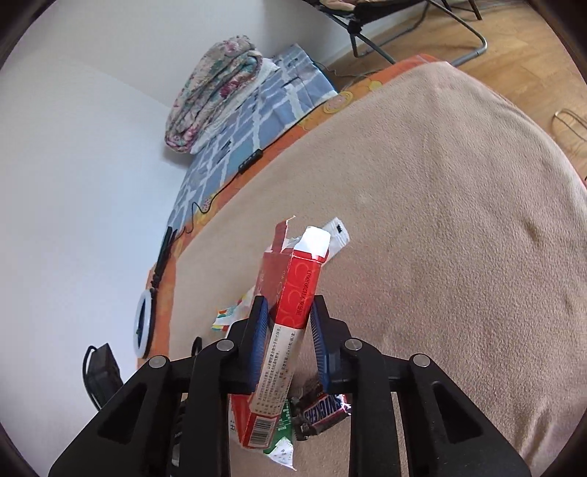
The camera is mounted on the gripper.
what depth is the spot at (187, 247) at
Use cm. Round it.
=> It's roughly 50 centimetres from the lens.
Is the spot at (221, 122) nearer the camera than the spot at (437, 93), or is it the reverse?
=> The spot at (437, 93) sits closer.
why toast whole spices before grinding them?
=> Heat brings out their aromatic oils, so they taste stronger.
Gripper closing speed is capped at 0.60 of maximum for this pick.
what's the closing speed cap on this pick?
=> The closing speed is capped at 0.60 of maximum.
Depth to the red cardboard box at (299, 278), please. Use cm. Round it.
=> I'd estimate 10 centimetres.
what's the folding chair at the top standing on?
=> the wood-look floor
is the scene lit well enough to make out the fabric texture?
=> yes, bright and clear
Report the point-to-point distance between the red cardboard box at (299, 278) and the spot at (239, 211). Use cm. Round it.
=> It comes to 29 centimetres.
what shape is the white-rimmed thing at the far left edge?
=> oval
